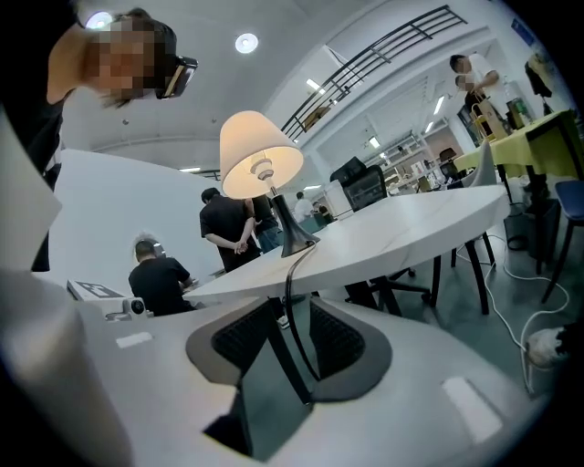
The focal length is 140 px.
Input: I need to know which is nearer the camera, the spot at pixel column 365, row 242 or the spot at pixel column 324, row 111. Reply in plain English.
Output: Should be the spot at pixel column 365, row 242.
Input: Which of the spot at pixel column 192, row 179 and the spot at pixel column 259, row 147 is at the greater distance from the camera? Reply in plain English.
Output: The more distant is the spot at pixel column 192, row 179.
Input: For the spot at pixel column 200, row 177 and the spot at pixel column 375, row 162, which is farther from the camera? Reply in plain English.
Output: The spot at pixel column 375, row 162 is the farther one.
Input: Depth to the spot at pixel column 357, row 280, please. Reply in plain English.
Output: About 9 centimetres from the camera.
